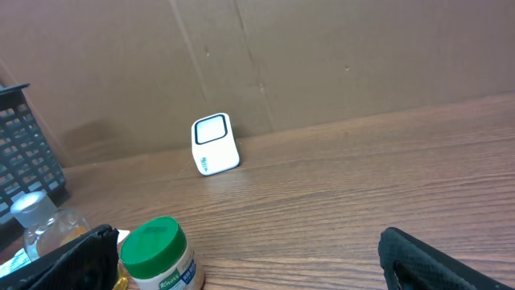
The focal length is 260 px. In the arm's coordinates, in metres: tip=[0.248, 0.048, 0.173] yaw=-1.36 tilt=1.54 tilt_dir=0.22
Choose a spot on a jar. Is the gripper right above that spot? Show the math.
Jar: pixel (163, 267)
Where the gripper would land: below the image
Offset right in the image ≈ -0.131 m
Offset up in the image ≈ 0.107 m
Image right, in the arm's axes = (cos(yaw), sin(yaw)) = (cos(-1.36), sin(-1.36)) = (0.209, -0.978)
Image up, in the arm's axes = (-sin(yaw), cos(yaw)) = (0.978, 0.209)
Move = offset right * image right + offset up * image up = -0.131 * (0.209, -0.978) + 0.107 * (0.978, 0.209) = (0.077, 0.150) m
Goal = tip + move = (0.248, 0.048) + (0.077, 0.150) = (0.325, 0.198) m
Length of the move = sqrt(0.077^2 + 0.150^2) = 0.169 m
Lined up (within 0.02 m)? 0.169 >= 0.02, so no
